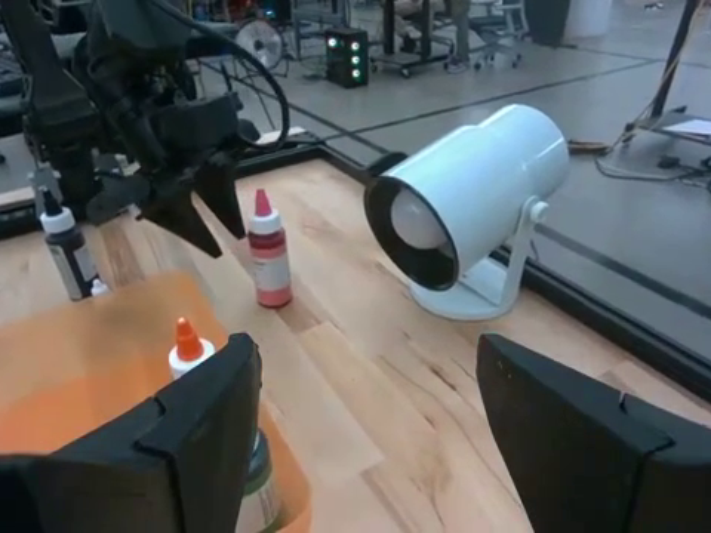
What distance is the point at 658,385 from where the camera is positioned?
1.242 ft

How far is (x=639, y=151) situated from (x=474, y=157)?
323.7 cm

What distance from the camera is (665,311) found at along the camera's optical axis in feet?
5.977

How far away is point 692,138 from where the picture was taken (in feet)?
9.575

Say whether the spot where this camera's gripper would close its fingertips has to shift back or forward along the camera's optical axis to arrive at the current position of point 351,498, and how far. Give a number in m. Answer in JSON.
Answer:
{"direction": "forward", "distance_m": 0.196}

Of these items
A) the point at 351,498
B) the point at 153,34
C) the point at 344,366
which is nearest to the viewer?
the point at 351,498

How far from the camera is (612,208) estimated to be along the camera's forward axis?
8.211 feet

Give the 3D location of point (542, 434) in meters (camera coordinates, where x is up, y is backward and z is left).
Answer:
(-0.028, -0.082, -0.031)

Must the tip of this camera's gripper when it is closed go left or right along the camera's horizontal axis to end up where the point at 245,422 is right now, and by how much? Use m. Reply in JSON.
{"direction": "left", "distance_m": 0.024}

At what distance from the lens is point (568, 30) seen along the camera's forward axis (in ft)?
16.679

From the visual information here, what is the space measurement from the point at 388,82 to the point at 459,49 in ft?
2.766

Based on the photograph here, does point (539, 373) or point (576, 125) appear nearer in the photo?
point (539, 373)

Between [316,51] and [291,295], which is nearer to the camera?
[291,295]

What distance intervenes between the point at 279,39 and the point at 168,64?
16.533 ft

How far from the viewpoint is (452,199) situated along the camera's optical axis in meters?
0.359

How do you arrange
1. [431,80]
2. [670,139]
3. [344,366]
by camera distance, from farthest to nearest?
[431,80]
[670,139]
[344,366]

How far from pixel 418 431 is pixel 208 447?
0.299m

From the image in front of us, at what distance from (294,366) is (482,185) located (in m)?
0.209

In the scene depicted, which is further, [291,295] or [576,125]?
[576,125]

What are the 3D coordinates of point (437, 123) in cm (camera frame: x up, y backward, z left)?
(102.5, -350.8, -58.2)

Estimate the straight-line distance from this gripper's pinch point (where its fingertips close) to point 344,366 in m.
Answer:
0.299

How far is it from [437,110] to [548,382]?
393.9 centimetres

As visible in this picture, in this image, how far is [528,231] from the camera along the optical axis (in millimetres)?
403

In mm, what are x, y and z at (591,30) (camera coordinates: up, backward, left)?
(2458, -5159, -2447)

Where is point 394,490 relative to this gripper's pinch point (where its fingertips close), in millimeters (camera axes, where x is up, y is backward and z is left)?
(-125, -200, -21)

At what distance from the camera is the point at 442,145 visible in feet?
1.288

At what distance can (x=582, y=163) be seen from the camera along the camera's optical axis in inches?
117.15
